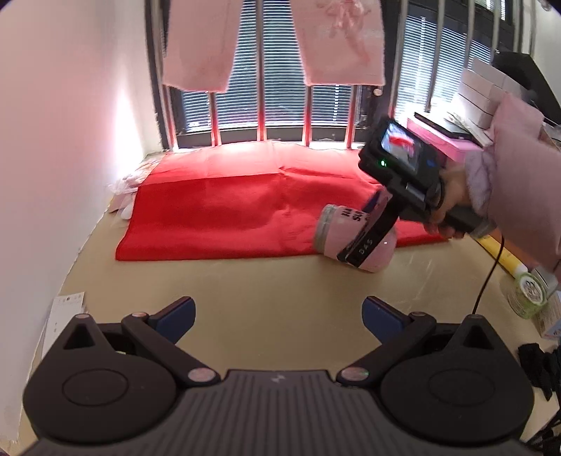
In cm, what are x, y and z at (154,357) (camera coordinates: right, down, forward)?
(-3.8, 3.7, 6.6)

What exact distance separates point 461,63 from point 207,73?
77.2 cm

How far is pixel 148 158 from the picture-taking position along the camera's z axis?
2.360ft

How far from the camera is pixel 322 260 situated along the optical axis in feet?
1.335

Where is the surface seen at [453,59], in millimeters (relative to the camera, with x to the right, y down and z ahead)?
(549, -553, 548)

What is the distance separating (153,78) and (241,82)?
26.6cm

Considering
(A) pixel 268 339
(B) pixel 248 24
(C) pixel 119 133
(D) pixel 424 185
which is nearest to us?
(D) pixel 424 185

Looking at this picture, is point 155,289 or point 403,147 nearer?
point 403,147

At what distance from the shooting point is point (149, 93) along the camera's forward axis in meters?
0.633

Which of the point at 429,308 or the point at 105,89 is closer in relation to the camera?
the point at 429,308

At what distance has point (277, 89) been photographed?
0.638 metres

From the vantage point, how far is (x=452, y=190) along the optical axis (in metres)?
0.237

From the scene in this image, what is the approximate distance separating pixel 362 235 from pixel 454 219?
0.115m

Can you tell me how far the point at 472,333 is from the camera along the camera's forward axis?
0.240 feet

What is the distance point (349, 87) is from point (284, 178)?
39.0 cm

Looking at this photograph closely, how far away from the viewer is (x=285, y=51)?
559mm

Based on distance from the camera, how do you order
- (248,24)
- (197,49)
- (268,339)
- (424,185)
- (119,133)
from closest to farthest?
(424,185)
(268,339)
(197,49)
(248,24)
(119,133)

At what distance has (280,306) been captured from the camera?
34.4 centimetres

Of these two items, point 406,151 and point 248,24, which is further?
point 248,24

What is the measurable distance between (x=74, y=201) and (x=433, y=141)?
850 mm

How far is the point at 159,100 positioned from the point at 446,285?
2.756 feet

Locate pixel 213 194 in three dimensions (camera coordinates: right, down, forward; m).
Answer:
(-0.130, -0.079, 0.494)

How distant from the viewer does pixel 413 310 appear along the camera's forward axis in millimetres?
329
